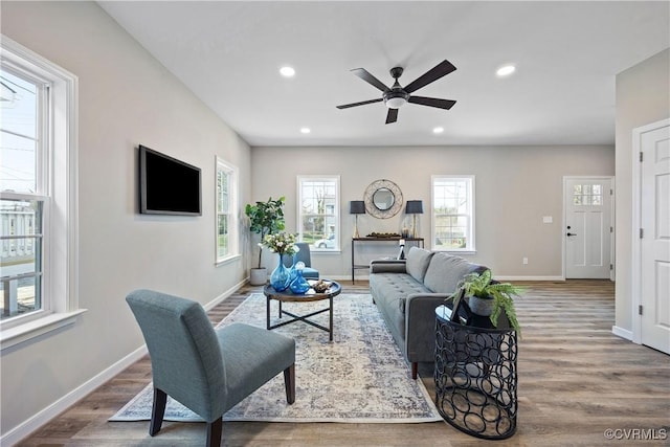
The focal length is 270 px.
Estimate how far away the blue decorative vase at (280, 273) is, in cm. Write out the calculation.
Endpoints: (283, 255), (271, 287)
True span ≈ 34.1 cm
Span in the image = √((283 - 271)² + (287 - 255)²) = 34 px
Depth = focal length × true span / span in the image = 270 × 34.1 / 34 = 270.8 cm
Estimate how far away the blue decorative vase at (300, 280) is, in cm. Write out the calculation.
Endpoints: (299, 261), (299, 294)
True span ≈ 32.6 cm
Span in the image = 294 - 261 = 33 px
Depth = focal length × true span / span in the image = 270 × 32.6 / 33 = 266.7 cm
